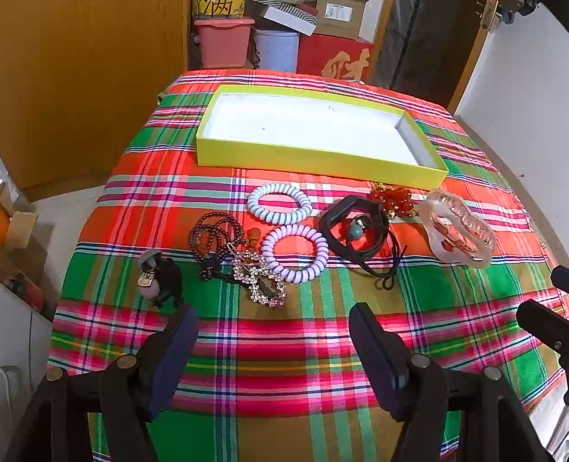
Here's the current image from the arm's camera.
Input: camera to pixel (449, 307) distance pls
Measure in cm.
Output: Roughly 19.6 cm.
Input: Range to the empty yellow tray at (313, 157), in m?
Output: Roughly 0.251 m.
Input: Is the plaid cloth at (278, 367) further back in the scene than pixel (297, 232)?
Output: No.
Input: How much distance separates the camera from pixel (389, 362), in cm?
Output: Roughly 7.4 cm.
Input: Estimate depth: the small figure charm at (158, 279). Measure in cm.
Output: Roughly 17.1 cm.
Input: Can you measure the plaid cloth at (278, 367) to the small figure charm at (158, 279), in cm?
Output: Roughly 10.0 cm.
